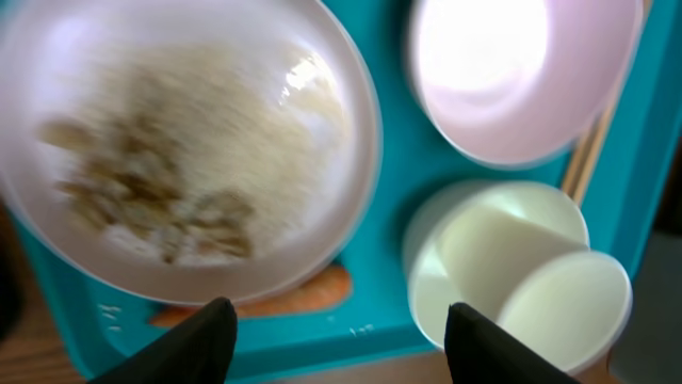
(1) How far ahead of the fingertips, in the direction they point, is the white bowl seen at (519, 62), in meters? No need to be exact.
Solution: 0.15 m more.
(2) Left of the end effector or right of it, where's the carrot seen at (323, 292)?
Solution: Left, no doubt.
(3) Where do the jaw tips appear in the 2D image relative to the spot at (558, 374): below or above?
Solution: In the 2D image, the jaw tips are above the spot at (558, 374).
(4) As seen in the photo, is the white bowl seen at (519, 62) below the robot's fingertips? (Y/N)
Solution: N.
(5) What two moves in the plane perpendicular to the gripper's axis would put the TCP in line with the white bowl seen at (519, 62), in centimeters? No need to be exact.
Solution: It's 11 cm right and 5 cm up.
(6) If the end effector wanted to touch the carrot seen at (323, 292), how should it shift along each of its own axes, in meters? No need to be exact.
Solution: It's 0.01 m left, 0.08 m down and 0.10 m forward.
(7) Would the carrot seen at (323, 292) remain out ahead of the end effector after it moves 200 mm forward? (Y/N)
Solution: N
